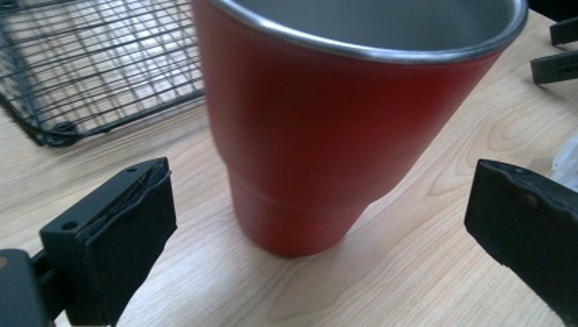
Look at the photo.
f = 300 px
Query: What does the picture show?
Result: It shows a red cup on a wooden surface between two black gripper fingers, with a black wire basket behind it.
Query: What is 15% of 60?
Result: It is 9.
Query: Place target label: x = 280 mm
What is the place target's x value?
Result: The place target's x value is 280 mm.
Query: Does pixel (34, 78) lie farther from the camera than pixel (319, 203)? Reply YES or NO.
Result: YES
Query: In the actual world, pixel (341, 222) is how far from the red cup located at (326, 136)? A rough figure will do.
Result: 68 mm
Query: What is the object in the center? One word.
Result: Cup
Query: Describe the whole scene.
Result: A red metal tumbler with a silver rim stands on a light wood-grain surface. A black wire basket or rack sits behind it at the upper left. Black gripper fingers reach in from the left and right edges, with more dark parts at the upper right.
